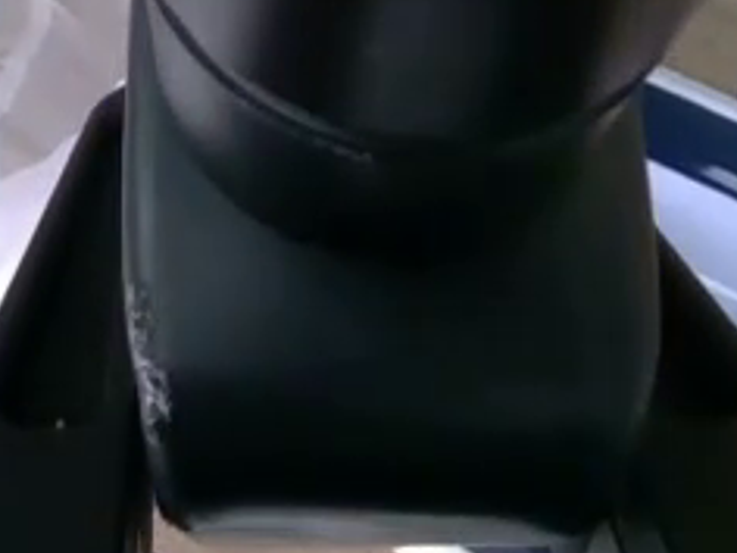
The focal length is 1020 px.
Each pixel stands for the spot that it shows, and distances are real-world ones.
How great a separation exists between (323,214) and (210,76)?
0.041ft

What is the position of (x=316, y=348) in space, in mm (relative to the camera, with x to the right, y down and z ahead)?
(-4, 5, 71)

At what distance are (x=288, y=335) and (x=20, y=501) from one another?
24 millimetres

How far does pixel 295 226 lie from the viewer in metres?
0.069

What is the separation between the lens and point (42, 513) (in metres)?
0.074

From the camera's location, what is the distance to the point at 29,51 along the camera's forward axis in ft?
0.987

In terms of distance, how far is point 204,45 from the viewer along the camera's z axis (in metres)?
0.055

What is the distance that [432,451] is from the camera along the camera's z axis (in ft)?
0.242

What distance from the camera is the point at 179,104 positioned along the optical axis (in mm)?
66

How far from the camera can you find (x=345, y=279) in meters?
0.071

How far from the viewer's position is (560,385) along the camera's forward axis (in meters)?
0.073

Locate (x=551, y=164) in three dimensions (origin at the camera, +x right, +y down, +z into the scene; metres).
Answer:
(0.011, -0.007, 0.064)

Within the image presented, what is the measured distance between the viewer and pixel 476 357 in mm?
72

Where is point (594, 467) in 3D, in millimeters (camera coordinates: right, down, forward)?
(15, 13, 77)
